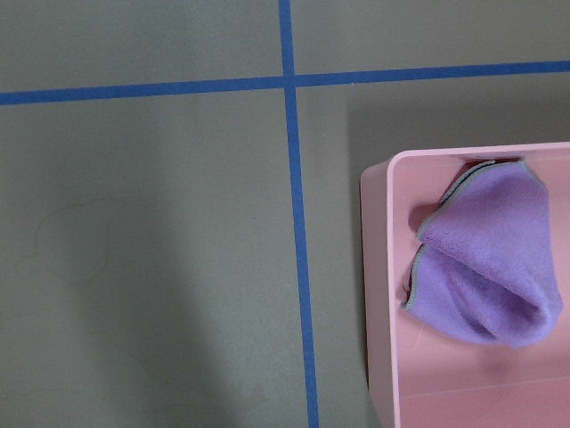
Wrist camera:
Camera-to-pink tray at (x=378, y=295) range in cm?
Its depth is about 32.5 centimetres.
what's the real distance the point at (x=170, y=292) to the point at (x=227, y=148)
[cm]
The distance is about 13.8 centimetres.
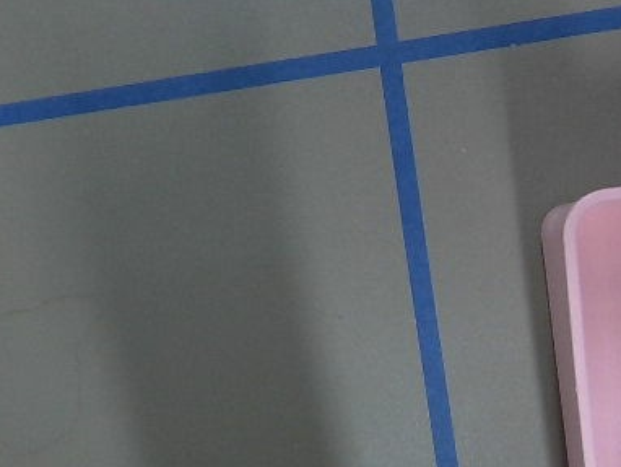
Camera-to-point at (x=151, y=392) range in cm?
Its depth is about 37.1 centimetres.
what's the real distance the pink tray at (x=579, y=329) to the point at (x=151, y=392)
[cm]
The distance is about 21.4 centimetres.
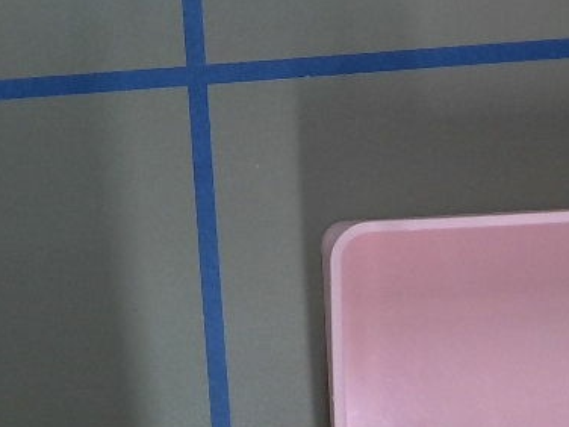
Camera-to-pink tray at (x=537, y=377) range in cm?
Its depth is about 37.0 centimetres.
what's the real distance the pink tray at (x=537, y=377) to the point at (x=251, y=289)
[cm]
The distance is about 15.2 centimetres.
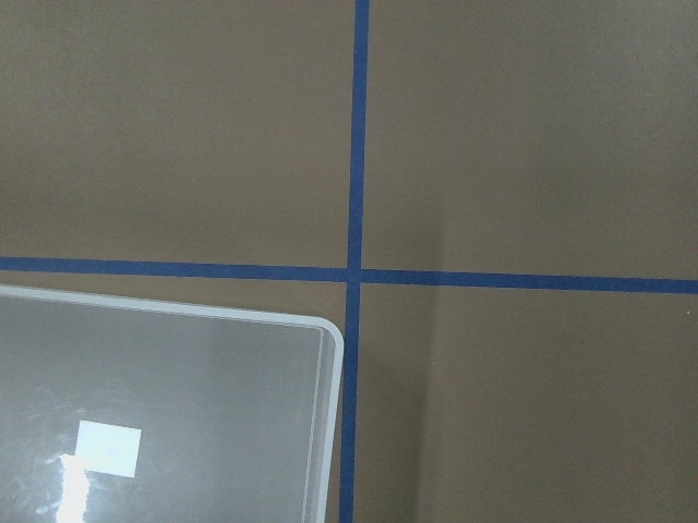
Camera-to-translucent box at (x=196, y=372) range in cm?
Its depth is about 36.3 centimetres.
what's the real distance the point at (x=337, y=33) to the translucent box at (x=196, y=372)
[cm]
The distance is about 26.4 centimetres.
